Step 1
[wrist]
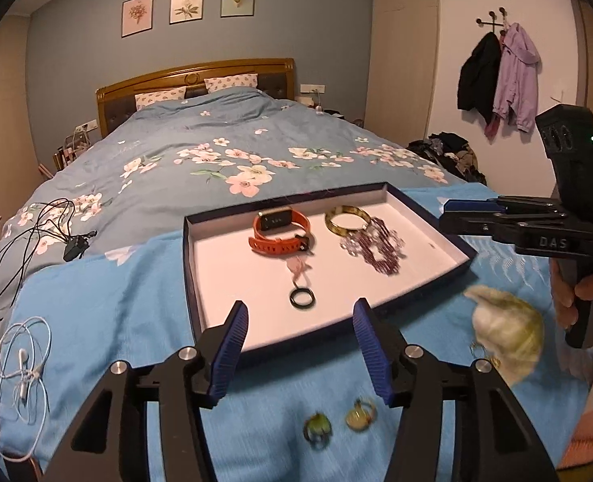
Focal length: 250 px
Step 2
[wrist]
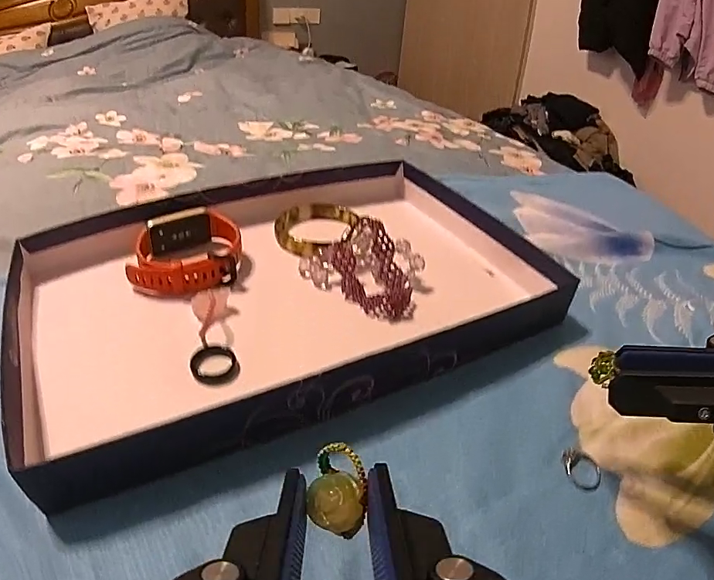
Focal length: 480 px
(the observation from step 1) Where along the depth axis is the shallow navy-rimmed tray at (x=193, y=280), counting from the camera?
roughly 212 mm
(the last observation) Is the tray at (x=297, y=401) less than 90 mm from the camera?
nope
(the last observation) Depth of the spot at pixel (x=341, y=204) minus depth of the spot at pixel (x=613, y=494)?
roughly 186 mm
